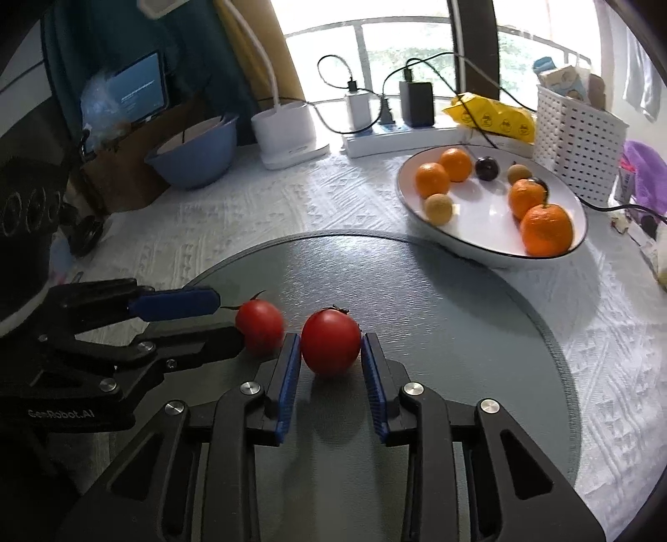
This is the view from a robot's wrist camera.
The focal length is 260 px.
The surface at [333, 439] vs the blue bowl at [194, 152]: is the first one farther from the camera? no
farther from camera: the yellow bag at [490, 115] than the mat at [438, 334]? yes
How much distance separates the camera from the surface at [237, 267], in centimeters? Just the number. 20.6
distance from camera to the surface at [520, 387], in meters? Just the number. 0.098
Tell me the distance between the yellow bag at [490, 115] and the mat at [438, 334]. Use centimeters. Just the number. 31.3
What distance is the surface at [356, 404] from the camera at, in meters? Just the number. 0.118
